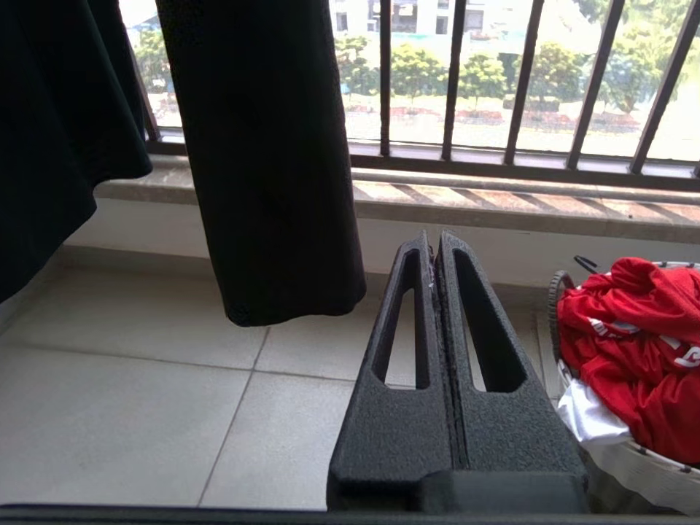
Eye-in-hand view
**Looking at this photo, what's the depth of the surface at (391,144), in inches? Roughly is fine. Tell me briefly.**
Roughly 39in from the viewpoint.

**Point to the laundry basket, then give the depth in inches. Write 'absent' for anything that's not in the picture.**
(690,484), 18in

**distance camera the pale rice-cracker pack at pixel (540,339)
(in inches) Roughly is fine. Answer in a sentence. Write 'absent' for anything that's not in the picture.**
absent

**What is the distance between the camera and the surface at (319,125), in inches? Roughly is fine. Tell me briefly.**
Depth: 12in.

